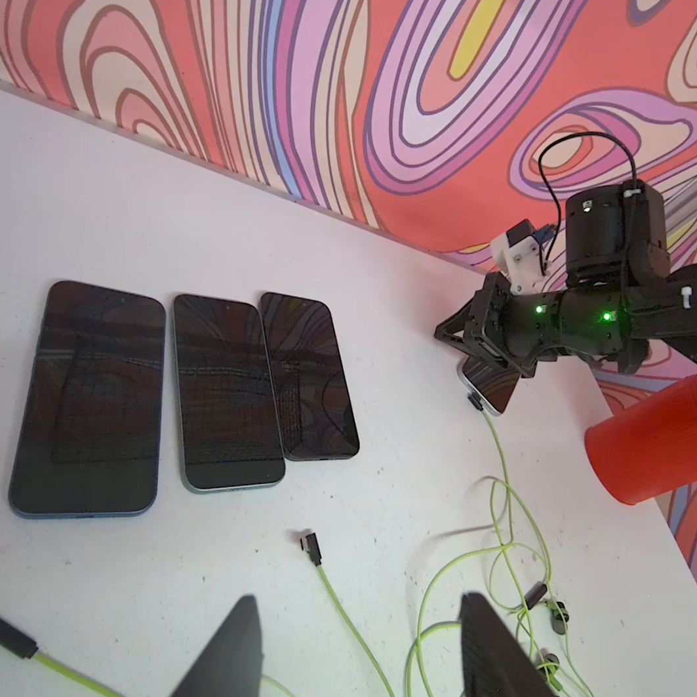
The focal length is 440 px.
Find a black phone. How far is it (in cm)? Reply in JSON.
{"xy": [233, 450], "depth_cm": 30.5}
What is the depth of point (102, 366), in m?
0.28
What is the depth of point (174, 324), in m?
0.33
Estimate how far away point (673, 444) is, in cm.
50.2
